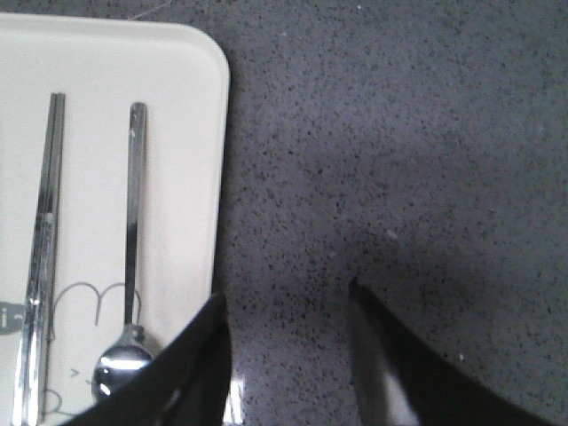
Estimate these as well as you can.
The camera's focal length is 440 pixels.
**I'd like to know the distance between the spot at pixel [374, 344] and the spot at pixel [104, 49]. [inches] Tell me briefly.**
10.2 in or so.

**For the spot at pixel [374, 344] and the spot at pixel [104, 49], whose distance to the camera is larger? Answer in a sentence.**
The more distant is the spot at pixel [104, 49].

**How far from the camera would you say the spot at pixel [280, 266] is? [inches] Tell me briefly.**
Somewhere near 10.0 in.

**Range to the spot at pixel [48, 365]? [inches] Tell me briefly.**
9.4 in or so.

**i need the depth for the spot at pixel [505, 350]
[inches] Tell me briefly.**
Around 9.8 in.

